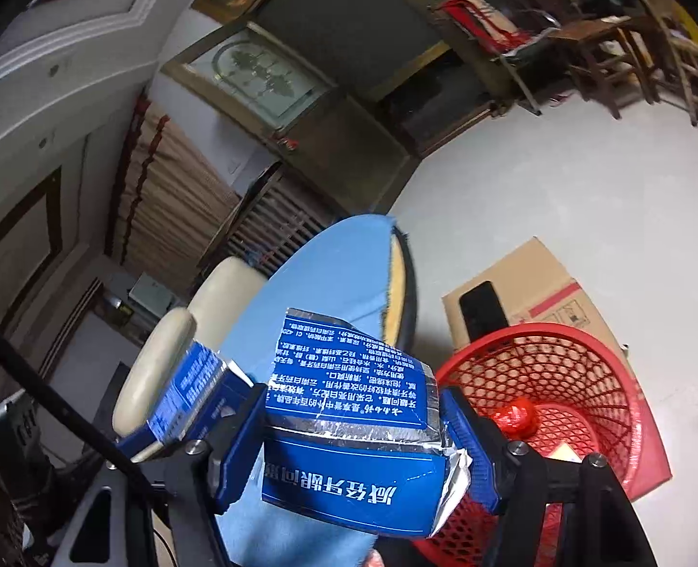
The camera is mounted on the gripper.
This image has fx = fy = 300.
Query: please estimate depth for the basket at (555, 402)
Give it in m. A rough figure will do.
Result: 0.3 m
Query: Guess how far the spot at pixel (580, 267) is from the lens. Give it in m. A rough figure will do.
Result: 0.8 m
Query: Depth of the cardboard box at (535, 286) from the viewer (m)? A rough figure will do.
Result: 0.4 m
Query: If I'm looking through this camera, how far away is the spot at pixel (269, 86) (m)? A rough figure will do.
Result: 1.8 m
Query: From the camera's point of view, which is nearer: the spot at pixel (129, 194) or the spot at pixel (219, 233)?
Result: The spot at pixel (219, 233)
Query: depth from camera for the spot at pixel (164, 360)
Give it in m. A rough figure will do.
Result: 0.9 m
